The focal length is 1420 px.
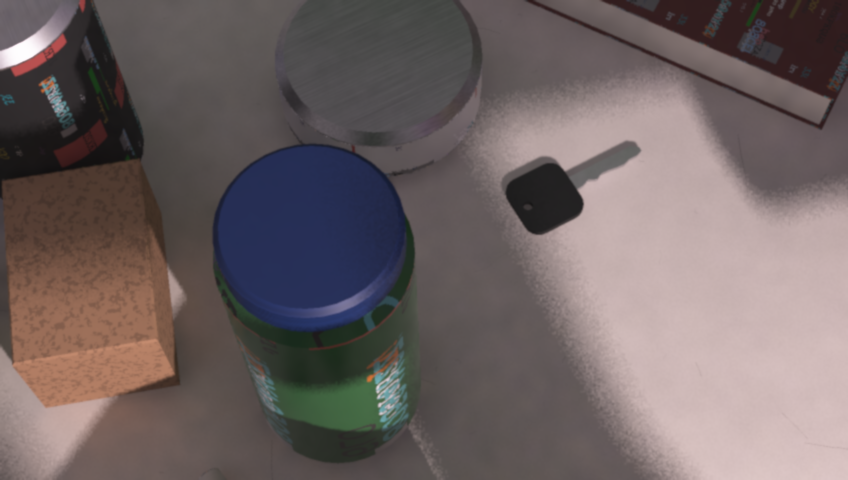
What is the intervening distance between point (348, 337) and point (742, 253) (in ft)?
0.704

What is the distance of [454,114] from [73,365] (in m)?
0.177

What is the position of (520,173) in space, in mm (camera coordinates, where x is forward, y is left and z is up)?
(591, -40, 28)

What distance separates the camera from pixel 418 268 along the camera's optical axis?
1.881ft

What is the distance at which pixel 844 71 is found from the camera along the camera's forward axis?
0.582 meters

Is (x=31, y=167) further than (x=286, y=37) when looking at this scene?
No

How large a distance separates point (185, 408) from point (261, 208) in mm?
154

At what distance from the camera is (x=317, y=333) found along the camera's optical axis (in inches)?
16.62

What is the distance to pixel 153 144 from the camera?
59.9 centimetres

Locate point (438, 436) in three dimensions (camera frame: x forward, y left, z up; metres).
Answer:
(0.543, -0.006, -0.075)

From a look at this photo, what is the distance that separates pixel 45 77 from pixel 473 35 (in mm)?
177

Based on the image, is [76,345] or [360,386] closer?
[360,386]

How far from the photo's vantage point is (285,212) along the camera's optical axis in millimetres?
421

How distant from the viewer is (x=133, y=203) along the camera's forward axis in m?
0.533

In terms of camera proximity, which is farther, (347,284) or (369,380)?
(369,380)

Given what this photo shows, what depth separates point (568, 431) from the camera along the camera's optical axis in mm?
543

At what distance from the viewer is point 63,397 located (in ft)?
1.780

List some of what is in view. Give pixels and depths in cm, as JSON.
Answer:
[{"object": "key", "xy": [557, 191], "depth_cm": 58.4}, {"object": "jar", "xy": [322, 298], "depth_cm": 40.9}]
